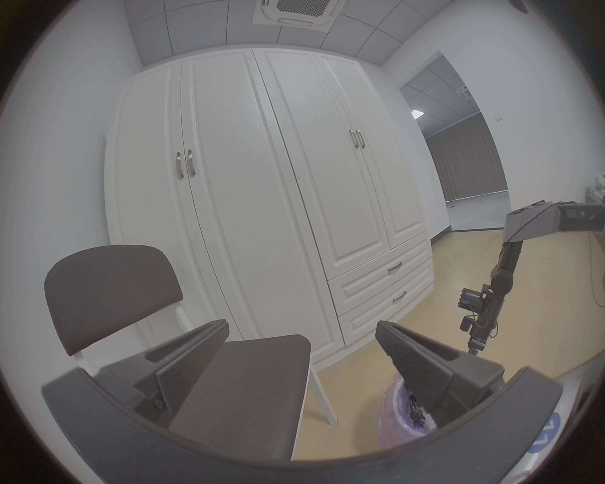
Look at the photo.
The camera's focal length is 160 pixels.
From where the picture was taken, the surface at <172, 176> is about 19.0 in away.
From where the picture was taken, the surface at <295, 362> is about 11.1 in away.
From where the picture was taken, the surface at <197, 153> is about 20.1 in away.
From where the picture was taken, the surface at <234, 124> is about 21.7 in away.
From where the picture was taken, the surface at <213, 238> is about 21.1 in away.
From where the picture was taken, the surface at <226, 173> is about 21.6 in away.
